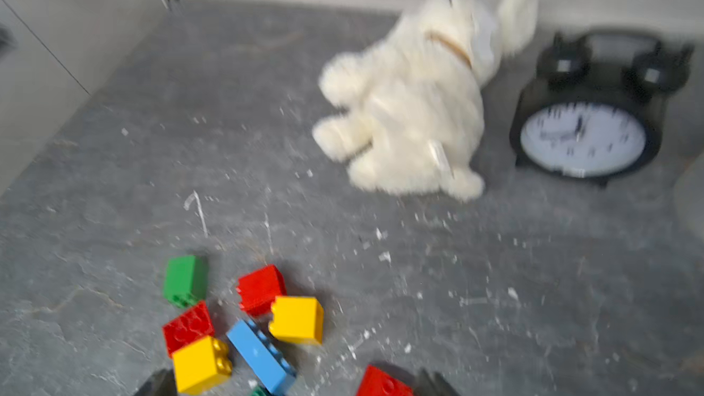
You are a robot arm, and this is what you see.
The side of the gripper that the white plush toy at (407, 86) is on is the right.
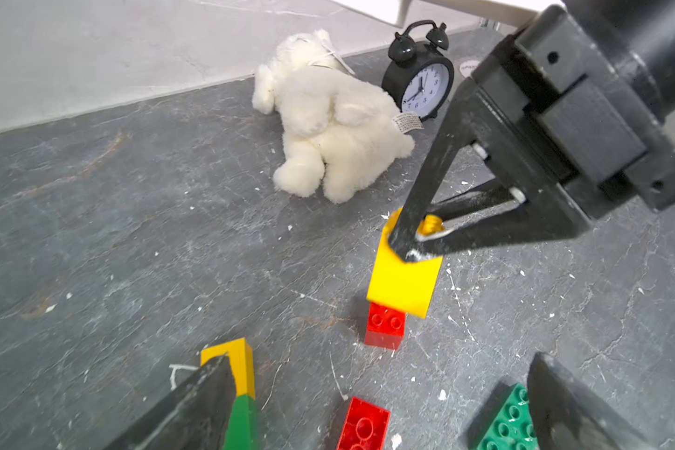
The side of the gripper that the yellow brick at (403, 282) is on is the right.
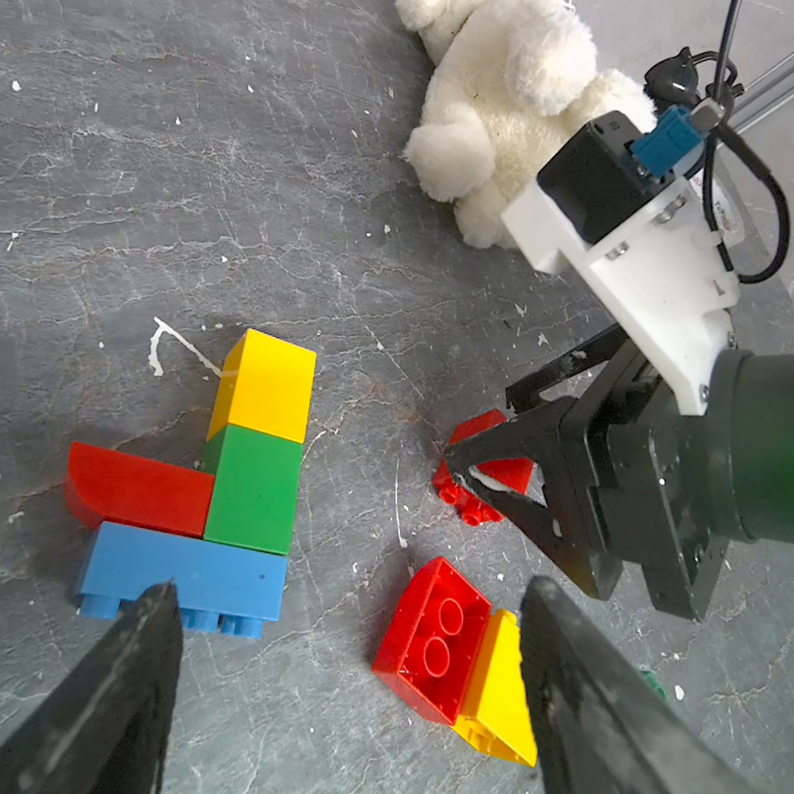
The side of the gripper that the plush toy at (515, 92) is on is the right.
